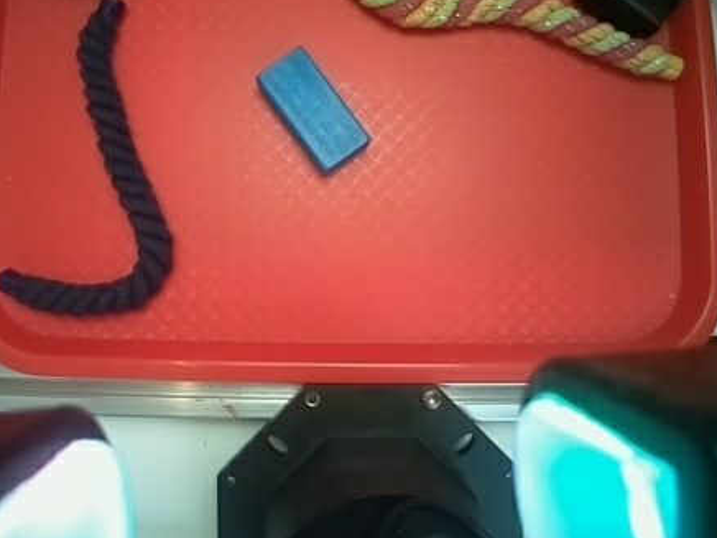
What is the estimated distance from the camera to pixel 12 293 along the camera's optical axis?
0.886 ft

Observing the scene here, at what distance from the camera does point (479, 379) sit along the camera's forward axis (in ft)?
0.92

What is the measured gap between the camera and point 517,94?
29.7 centimetres

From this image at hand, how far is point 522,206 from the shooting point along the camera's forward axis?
0.30 m

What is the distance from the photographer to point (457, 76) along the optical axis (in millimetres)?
294

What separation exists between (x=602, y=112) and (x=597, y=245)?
0.244ft

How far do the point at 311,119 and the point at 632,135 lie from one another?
17.9cm

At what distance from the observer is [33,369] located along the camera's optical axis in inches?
10.42

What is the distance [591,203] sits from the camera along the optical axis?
11.80 inches

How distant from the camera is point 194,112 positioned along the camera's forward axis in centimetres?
28.2

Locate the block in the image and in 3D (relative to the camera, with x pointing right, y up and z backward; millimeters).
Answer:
(313,109), at (-23, 83, -278)

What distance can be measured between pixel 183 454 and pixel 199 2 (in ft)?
0.80

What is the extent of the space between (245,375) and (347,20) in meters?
0.20

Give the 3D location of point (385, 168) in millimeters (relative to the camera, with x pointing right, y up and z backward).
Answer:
(15, 53, -290)

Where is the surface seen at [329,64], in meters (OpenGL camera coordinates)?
(-0.015, 0.110, -0.289)
